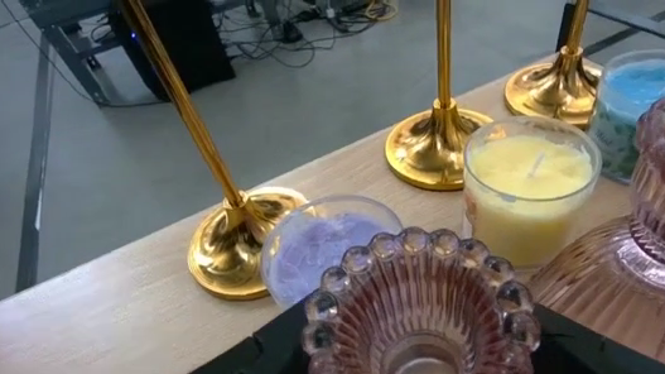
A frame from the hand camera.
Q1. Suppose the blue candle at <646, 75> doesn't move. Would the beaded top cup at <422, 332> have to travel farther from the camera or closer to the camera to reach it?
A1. farther

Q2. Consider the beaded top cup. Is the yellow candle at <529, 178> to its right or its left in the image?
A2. right

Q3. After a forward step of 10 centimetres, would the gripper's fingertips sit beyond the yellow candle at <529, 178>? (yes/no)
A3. yes

